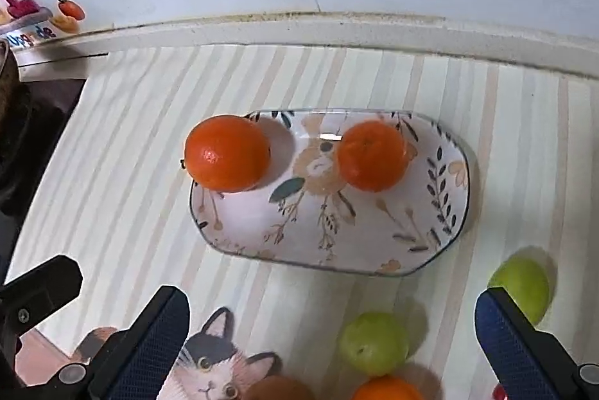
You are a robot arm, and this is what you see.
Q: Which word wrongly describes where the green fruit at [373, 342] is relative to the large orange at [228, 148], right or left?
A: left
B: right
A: A
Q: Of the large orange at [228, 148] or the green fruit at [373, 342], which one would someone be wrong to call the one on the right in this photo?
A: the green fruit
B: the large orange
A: B
